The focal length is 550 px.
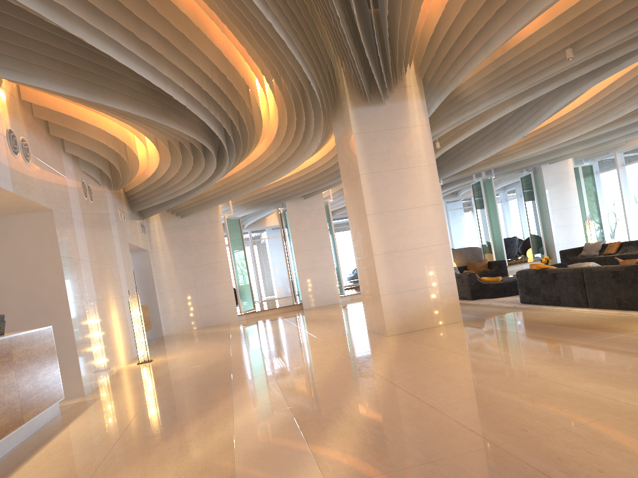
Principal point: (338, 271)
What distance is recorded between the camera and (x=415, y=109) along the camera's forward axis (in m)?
8.59

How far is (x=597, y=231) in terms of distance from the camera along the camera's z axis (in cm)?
2050

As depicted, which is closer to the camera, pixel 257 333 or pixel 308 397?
pixel 308 397

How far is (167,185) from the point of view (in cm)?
1300

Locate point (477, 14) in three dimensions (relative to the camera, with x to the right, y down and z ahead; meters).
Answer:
(1.65, -3.04, 6.54)

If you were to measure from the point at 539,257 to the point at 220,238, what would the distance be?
11502mm

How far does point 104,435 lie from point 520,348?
13.7ft

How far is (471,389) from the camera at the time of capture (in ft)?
14.8

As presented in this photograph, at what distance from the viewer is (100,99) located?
6399mm

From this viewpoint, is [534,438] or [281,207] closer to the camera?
[534,438]

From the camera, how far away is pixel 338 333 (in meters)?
9.88

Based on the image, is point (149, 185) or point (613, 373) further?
point (149, 185)

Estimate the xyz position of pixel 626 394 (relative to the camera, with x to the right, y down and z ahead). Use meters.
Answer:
(1.94, 0.83, 3.72)

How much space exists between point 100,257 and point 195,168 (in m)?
2.97

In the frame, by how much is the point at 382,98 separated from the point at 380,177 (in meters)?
1.15

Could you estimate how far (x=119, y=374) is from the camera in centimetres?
934

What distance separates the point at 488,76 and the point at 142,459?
779cm

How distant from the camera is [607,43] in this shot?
7422 millimetres

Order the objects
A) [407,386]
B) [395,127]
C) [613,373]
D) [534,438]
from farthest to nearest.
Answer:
[395,127] > [407,386] > [613,373] > [534,438]

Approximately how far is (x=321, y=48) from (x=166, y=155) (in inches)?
231

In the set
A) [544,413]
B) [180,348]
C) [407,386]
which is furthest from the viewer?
[180,348]

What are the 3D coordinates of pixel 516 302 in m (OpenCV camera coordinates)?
(3.20, 0.56, 9.89)

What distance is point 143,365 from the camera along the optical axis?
9988 millimetres
